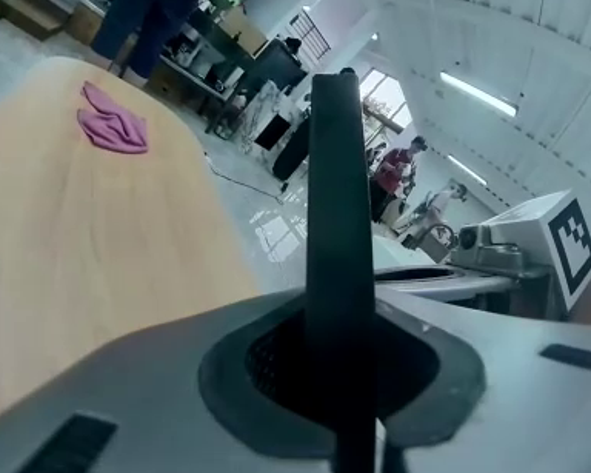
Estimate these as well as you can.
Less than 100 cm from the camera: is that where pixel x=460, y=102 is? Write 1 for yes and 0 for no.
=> 0
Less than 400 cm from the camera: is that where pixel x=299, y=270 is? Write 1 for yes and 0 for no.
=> 1
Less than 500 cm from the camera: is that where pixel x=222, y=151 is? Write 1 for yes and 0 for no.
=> 1
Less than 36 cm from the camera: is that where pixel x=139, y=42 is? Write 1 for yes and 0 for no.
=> 0
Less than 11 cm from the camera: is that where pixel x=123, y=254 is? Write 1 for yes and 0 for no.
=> 0
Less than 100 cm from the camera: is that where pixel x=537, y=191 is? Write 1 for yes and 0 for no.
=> 0
